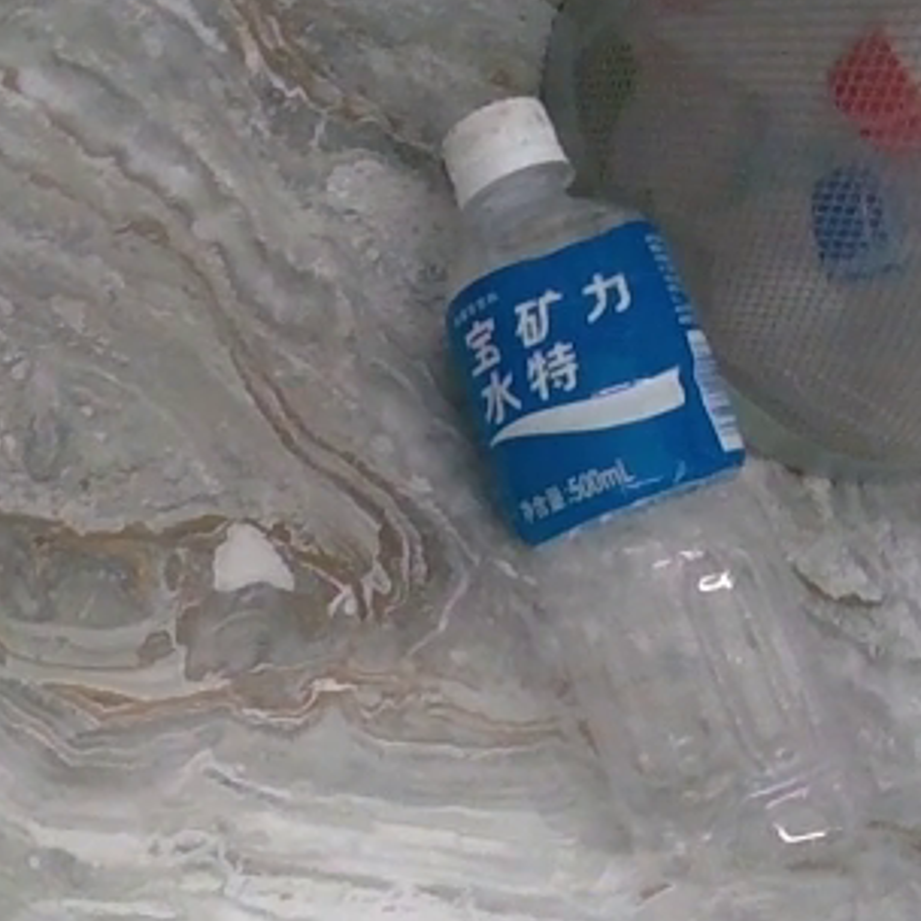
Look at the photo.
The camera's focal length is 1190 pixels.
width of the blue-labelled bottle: 61 mm.
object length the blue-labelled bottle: 201 mm.
